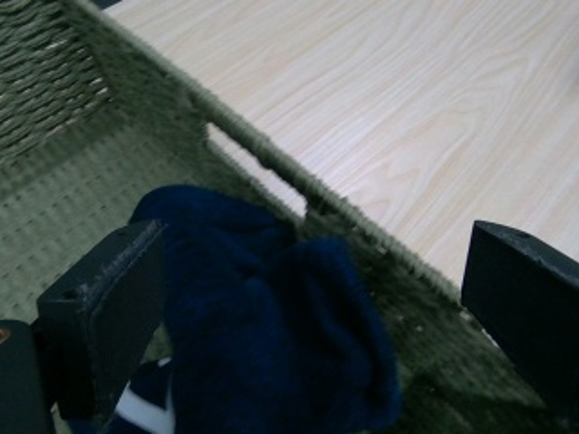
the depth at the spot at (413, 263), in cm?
16.2 centimetres
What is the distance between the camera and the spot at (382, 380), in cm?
15.9 centimetres
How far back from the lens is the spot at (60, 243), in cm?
28.0 centimetres
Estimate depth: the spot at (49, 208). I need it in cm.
29.3 centimetres
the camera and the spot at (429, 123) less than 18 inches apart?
yep
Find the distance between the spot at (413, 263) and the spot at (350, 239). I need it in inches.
1.3 inches
